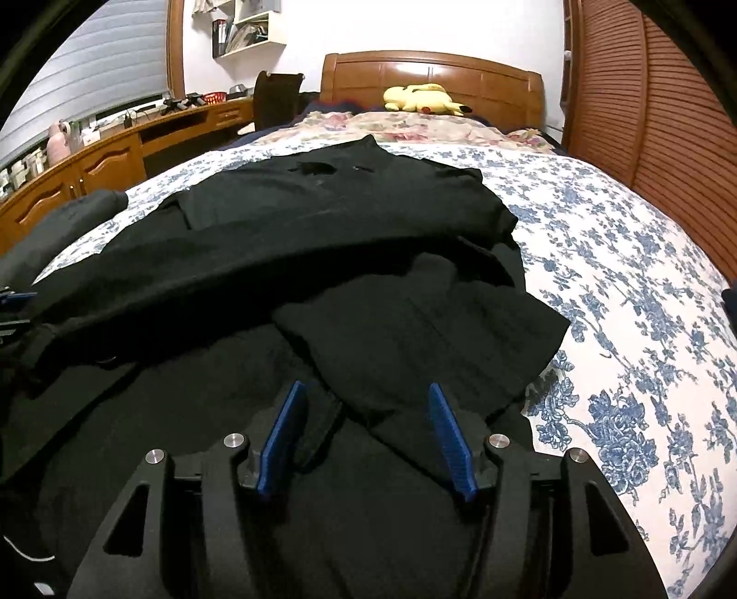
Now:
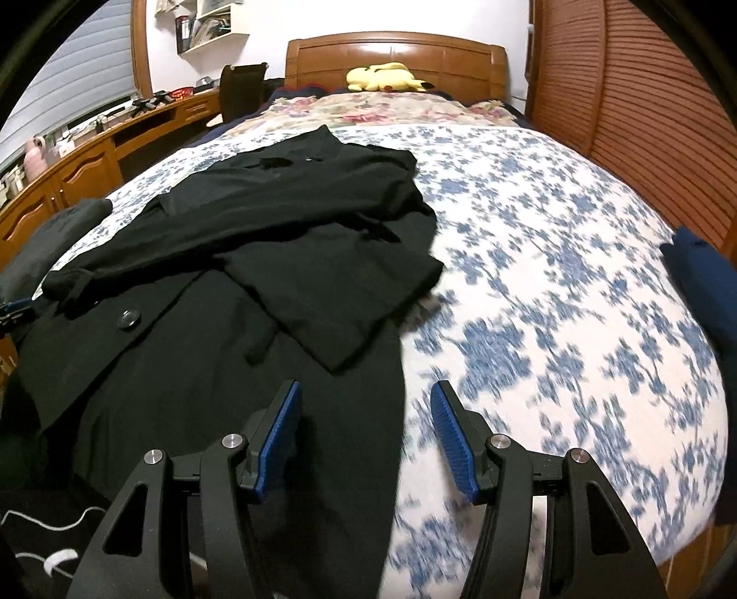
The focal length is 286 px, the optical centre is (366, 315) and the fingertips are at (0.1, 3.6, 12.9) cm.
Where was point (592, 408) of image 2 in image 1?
[704, 487]
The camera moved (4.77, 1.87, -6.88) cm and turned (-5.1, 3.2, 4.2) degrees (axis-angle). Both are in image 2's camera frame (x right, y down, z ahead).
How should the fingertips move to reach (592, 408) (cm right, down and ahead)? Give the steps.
Match in image 1: (704, 487)
Lens distortion: too large to triangulate
Depth ≈ 13.6 cm
Right of the camera ≈ 14.8 cm
Down from the camera ≈ 6.1 cm
Offset = (right, down, depth) - fingertips = (14.8, 6.1, 13.6) - (0.1, 3.6, 12.9) = (14.7, 2.5, 0.7) cm
Between the fingers? no
